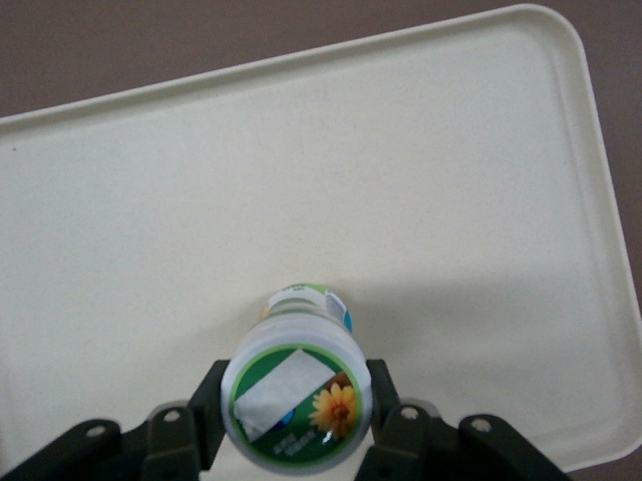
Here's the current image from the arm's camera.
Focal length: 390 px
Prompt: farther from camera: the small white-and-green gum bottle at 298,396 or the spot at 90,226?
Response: The spot at 90,226.

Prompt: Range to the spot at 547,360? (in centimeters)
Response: Approximately 23.1 cm.

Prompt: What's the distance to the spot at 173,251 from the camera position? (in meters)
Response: 0.224 m, roughly.

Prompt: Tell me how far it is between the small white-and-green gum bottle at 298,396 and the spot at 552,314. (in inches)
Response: Around 7.0 in.

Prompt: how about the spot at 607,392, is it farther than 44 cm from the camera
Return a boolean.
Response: False

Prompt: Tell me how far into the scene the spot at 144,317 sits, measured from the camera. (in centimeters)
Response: The depth is 22.4 cm.

